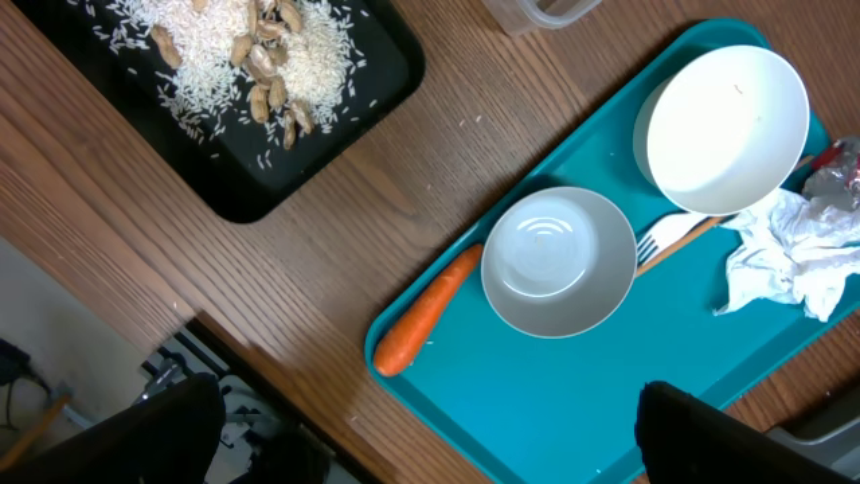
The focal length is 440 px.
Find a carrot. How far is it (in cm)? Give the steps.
Location: (398, 348)
Edges: (381, 372), (470, 248)
Size in the image = √((470 - 381)² + (372 - 248)²) = 153 px
Real size ≈ 12.7 cm
Distance = focal length × real size / size in the image = 440 × 12.7 / 153 = 36.5 cm
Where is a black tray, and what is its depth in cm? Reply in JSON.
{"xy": [243, 190], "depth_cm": 34.3}
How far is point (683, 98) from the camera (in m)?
0.340
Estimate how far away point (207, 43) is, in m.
0.308
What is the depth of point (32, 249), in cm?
34.5
